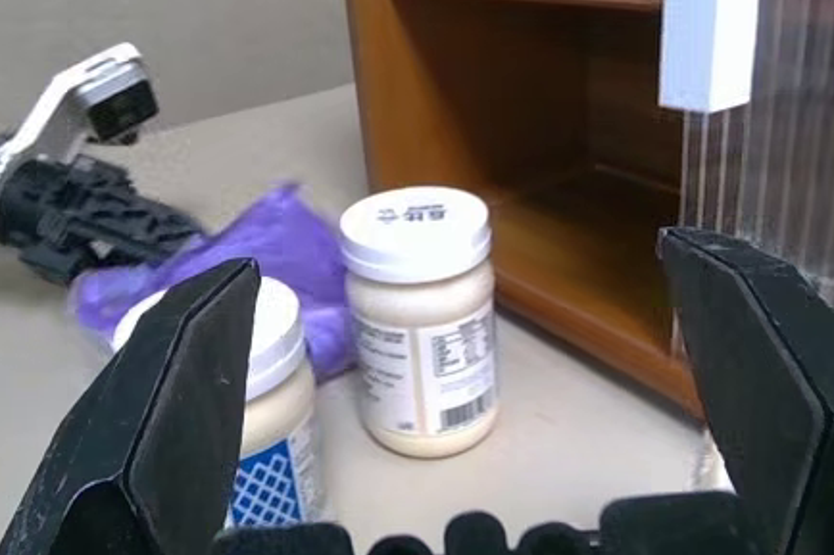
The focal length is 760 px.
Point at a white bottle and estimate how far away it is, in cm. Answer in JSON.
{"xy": [416, 242], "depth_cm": 25.0}
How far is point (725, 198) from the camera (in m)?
0.231
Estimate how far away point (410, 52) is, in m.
0.410
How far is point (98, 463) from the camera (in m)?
0.068
